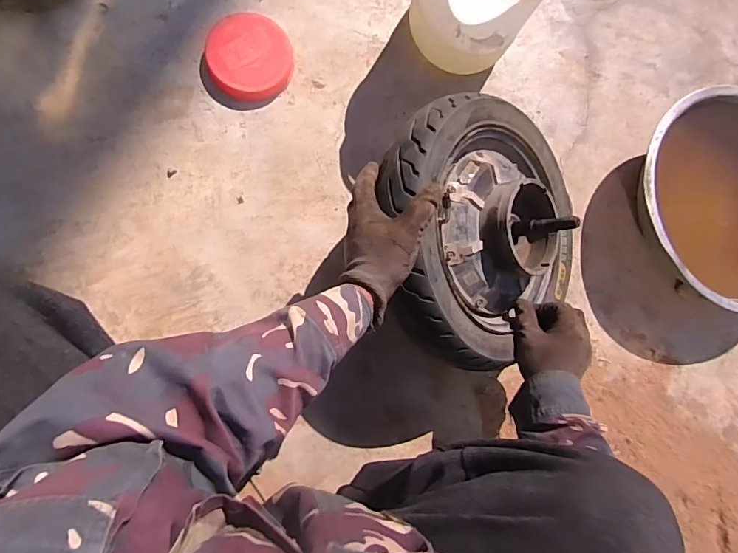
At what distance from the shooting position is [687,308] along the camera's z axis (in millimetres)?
788

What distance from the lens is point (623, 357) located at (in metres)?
0.761

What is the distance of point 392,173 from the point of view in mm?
504

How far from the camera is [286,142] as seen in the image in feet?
2.323

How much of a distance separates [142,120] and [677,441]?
0.997 meters

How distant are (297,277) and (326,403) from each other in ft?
0.639

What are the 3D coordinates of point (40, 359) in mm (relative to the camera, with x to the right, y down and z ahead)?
(-216, 54, 296)

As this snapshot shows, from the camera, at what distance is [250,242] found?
0.679m

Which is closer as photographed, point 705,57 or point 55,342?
point 55,342

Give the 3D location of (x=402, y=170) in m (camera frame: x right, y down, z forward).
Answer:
(0.037, -0.117, 0.498)

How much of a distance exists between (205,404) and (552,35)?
848 millimetres

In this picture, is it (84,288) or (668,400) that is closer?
(84,288)

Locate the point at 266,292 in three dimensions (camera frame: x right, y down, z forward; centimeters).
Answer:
(-15.4, 2.4, 67.6)

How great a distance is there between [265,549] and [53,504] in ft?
0.381

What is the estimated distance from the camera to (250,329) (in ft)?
1.476

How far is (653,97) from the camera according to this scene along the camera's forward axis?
85.6 cm

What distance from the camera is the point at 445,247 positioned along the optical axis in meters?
0.541

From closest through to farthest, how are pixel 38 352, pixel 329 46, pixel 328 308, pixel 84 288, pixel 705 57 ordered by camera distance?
pixel 38 352 → pixel 328 308 → pixel 84 288 → pixel 329 46 → pixel 705 57

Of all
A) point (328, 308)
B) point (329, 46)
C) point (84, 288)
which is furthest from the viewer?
point (329, 46)

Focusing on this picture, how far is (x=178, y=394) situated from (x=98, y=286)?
1.218 feet

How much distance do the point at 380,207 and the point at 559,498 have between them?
320 millimetres

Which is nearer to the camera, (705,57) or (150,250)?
(150,250)

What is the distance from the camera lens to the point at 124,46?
677 millimetres
